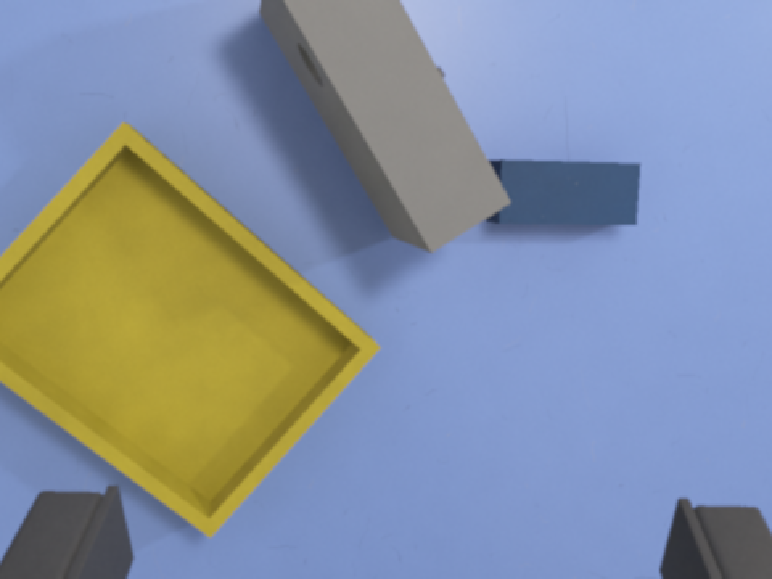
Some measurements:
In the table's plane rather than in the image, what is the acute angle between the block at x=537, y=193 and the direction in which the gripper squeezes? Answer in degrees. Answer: 0°
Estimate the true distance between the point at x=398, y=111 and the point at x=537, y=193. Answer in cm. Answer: 10.2 cm
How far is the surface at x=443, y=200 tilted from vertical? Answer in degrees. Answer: 90°
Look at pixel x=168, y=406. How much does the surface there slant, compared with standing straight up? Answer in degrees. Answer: 90°
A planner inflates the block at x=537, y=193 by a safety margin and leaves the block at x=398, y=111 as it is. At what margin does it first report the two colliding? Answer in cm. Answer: 1.5 cm
